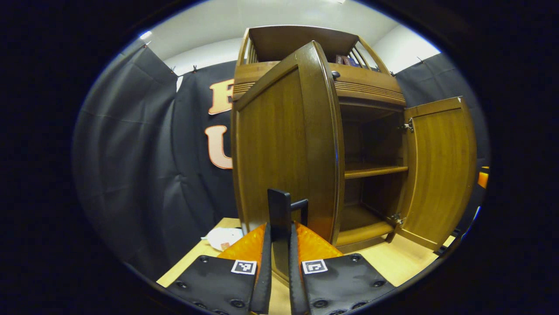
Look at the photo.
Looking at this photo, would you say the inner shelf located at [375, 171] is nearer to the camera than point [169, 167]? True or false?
true
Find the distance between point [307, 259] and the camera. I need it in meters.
The camera is 0.066 meters from point [307, 259].
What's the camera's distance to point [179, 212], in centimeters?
Estimated at 71.2 centimeters.
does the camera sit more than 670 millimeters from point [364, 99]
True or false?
false
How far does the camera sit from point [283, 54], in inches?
Around 25.6 inches.
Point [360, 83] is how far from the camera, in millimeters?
It's roughly 320 millimeters from the lens.
